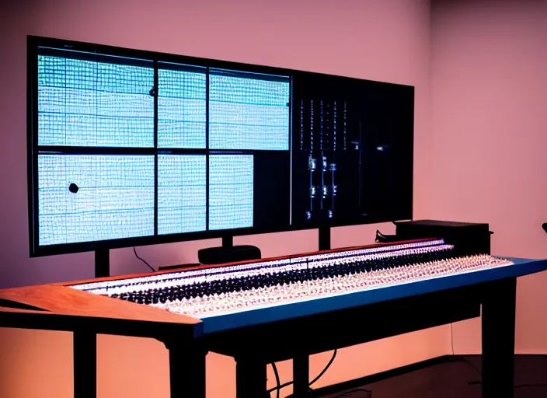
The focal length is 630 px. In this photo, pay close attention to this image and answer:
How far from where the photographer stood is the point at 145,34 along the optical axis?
247cm

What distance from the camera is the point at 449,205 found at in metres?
3.88

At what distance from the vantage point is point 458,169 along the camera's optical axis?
3.87 metres

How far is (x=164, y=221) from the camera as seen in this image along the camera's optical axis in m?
1.82

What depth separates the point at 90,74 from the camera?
166 centimetres

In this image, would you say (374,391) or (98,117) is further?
(374,391)

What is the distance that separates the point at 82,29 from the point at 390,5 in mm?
1877

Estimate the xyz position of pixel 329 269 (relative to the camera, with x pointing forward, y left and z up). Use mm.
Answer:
(1750, -157, -196)

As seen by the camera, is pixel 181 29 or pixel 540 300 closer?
pixel 181 29

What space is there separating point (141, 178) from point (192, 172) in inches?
6.9

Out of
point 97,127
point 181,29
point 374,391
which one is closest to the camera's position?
point 97,127

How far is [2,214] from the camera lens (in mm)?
2127

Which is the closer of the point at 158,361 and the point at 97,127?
the point at 97,127

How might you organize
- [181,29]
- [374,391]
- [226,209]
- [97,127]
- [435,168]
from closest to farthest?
1. [97,127]
2. [226,209]
3. [181,29]
4. [374,391]
5. [435,168]

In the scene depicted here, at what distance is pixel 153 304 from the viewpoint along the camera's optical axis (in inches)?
51.9

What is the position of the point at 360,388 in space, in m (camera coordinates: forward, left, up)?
(3.32, -0.46, -1.00)

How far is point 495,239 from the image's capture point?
12.6ft

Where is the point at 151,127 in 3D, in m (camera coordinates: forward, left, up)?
(1.79, 0.35, 0.20)

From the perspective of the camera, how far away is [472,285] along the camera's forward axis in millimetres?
1833

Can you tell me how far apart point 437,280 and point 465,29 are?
8.53 feet

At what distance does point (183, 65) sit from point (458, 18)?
2.53 metres

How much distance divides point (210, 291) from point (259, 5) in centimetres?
179

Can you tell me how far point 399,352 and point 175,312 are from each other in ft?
8.74
